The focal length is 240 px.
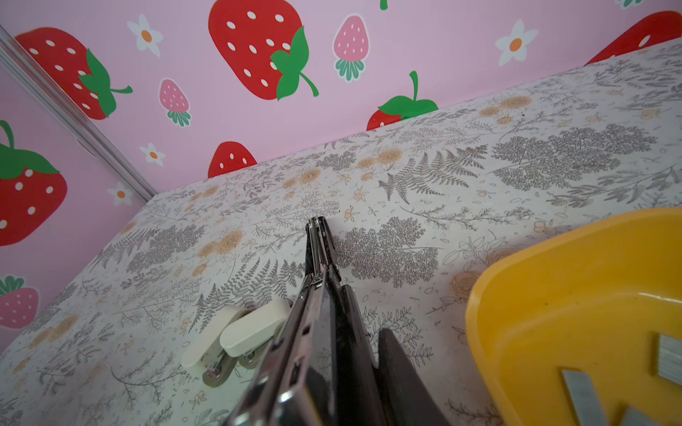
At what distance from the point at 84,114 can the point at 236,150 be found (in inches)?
14.14

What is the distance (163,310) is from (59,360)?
15.3 centimetres

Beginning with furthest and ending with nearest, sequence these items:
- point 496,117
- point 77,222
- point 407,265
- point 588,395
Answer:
point 77,222, point 496,117, point 407,265, point 588,395

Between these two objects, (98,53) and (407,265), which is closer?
(407,265)

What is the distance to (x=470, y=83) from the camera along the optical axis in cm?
45.7

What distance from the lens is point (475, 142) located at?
0.35 meters

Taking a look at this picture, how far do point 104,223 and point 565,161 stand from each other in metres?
0.90

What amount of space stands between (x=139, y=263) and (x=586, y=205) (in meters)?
0.63

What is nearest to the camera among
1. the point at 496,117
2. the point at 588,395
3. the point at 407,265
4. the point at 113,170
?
the point at 588,395

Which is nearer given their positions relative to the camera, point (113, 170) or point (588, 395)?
point (588, 395)

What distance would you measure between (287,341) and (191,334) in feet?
0.89

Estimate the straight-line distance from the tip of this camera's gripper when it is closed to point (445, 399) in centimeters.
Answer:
12.3

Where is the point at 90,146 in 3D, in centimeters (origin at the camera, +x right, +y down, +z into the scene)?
(-60.4, -14.0, 58.3)

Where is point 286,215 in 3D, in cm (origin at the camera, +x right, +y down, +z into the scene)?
(-8.0, 1.2, 37.9)

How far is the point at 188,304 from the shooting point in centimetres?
31.2

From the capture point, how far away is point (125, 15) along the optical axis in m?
0.45

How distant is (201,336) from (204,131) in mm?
491

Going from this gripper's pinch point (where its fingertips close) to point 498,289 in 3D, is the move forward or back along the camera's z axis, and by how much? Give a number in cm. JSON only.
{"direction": "forward", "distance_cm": 5.2}

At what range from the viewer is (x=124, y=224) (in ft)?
2.07

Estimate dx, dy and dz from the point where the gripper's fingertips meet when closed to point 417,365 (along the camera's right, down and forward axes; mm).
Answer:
(61, 61, 85)

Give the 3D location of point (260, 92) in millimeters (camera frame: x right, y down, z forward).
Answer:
(-161, -229, 506)

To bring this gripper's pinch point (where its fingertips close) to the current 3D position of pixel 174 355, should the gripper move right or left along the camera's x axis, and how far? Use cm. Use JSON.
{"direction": "left", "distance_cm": 17.8}

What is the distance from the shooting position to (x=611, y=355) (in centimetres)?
14.7

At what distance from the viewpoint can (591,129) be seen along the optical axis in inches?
11.41

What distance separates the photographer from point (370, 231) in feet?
0.96

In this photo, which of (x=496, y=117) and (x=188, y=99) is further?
(x=188, y=99)

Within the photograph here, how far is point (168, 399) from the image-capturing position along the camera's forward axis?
9.07 inches
